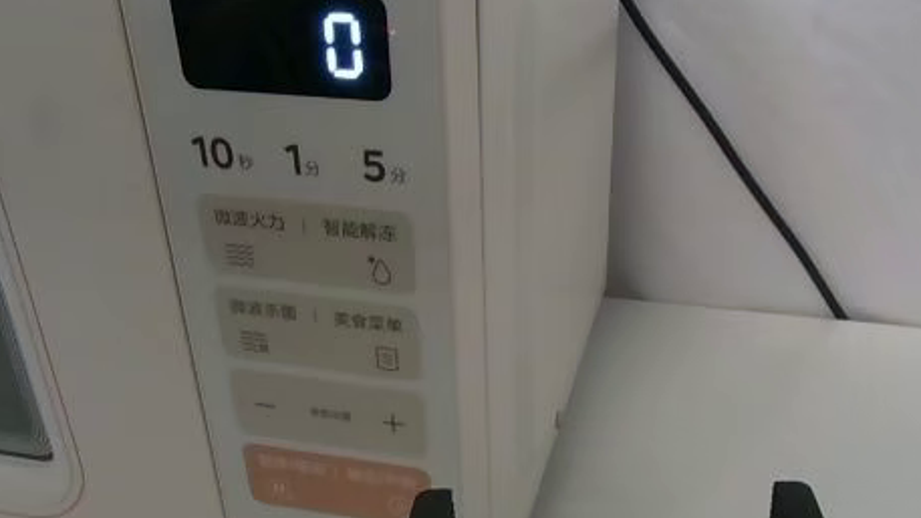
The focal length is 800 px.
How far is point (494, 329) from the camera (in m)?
0.23
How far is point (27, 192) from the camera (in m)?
0.20
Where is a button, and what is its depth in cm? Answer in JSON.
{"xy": [287, 408], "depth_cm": 21.8}
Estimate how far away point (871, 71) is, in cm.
43.3
